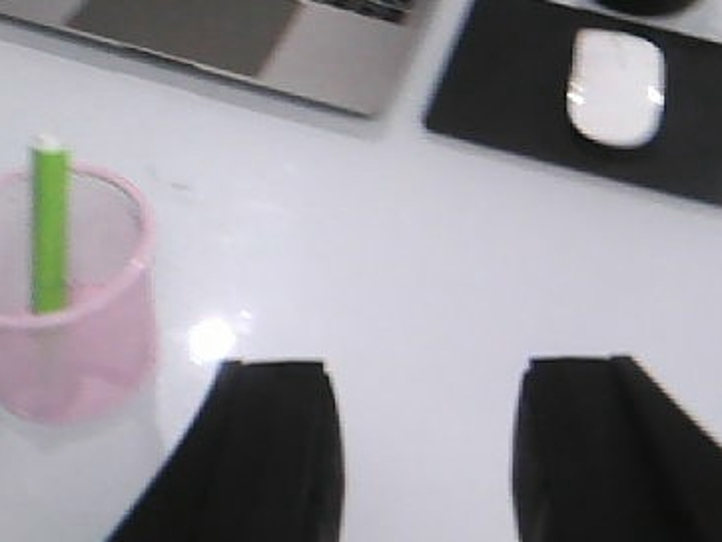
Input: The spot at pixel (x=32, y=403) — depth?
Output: 473mm.
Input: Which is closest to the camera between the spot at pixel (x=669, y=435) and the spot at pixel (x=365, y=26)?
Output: The spot at pixel (x=669, y=435).
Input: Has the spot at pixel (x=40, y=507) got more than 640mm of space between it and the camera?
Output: No.
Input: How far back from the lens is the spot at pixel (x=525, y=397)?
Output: 108mm.
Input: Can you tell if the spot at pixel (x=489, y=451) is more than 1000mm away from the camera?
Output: No.
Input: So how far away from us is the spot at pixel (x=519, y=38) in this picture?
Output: 679mm.
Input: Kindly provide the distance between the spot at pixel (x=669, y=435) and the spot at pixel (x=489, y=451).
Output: 415mm.
